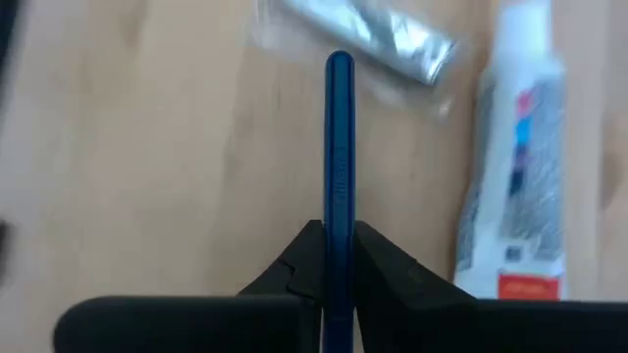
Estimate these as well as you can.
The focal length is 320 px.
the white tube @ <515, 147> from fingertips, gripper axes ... Right: 0.055 m, up: 0.029 m and forward: 0.003 m
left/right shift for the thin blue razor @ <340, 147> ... Left: 0.002 m
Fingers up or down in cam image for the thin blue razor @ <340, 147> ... Up
